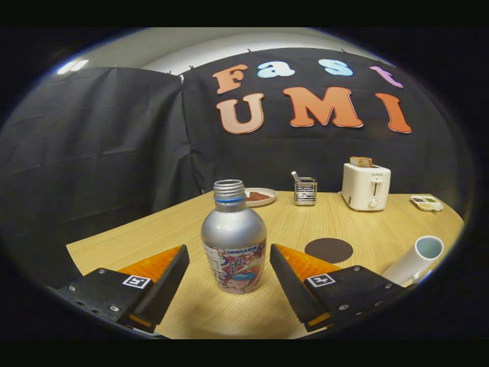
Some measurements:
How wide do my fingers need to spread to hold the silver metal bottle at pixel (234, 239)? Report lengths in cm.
roughly 6.9cm

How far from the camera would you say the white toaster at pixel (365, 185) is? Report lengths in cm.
38.4cm from the camera.

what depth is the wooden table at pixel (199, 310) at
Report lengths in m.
It's 0.161m away.

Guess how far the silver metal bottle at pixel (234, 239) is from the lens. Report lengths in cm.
The silver metal bottle at pixel (234, 239) sits about 15.5cm away.

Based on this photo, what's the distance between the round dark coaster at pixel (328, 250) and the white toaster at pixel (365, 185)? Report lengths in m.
~0.301m

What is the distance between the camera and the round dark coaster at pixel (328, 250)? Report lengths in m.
Depth: 0.272m.

